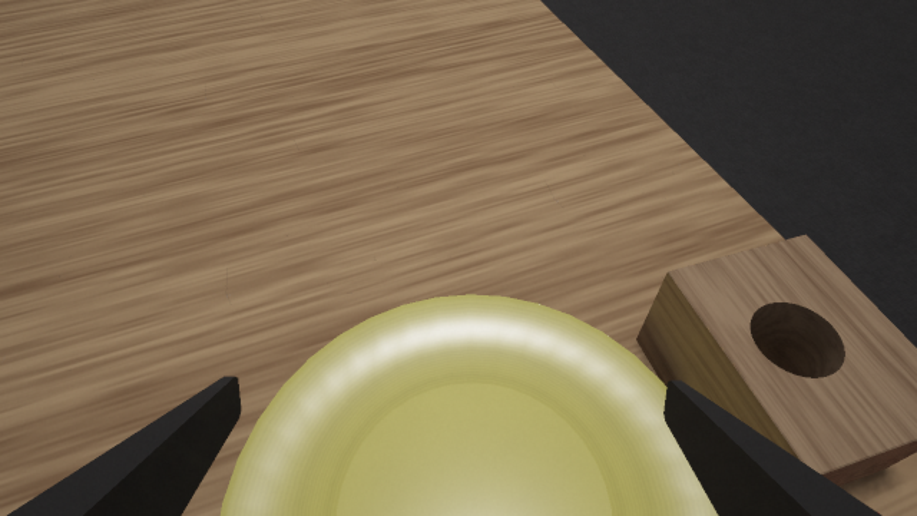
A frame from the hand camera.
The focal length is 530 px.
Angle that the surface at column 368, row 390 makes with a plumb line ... 69 degrees
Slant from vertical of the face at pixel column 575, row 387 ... 70 degrees
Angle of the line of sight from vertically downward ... 39 degrees
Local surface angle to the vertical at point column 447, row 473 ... 90 degrees
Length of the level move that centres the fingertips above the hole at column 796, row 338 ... 14cm
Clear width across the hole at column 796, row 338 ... 3cm
